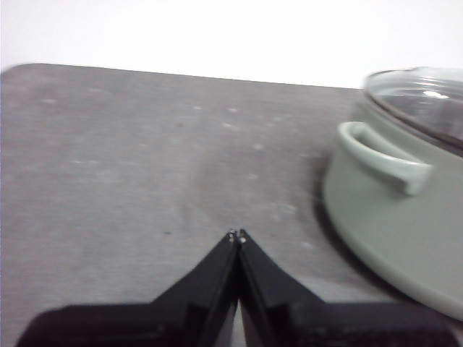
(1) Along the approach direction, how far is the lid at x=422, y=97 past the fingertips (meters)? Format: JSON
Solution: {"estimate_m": 0.240}
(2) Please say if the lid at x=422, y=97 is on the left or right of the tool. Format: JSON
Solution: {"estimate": "right"}
